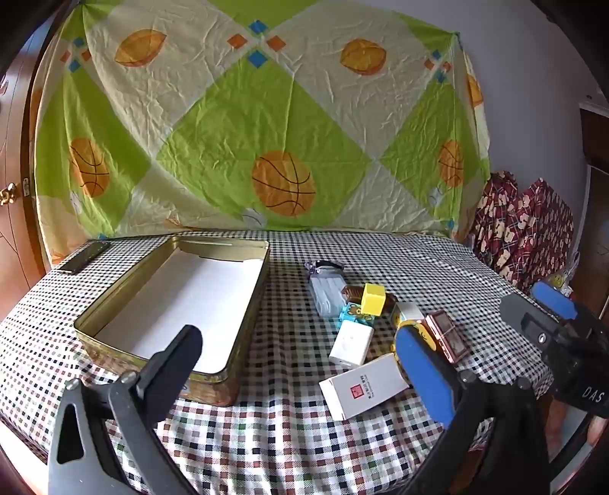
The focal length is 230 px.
Give me the range from the camera to the open tin @ (243, 323). Report lengths in millimetres. Format: JSON
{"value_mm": 216}
How far do you reckon the hanging sheet @ (243, 126) is from the bench @ (437, 267)? Report lengths in millimetres. Format: JSON
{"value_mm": 553}
nearer the camera? the hanging sheet @ (243, 126) or the spot at pixel (346, 394)
Format: JSON
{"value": "spot at pixel (346, 394)"}
Which is the more faraway one, the spot at pixel (239, 120) or the spot at pixel (321, 339)? Format: JSON
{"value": "spot at pixel (239, 120)"}
Which lies at a shorter distance from the camera: the spot at pixel (457, 276) or the spot at pixel (297, 386)? Format: JSON
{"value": "spot at pixel (297, 386)"}
how far away is the spot at pixel (239, 120) from the open tin @ (243, 323)
Report lengths in millimetres. Format: JSON
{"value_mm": 433}
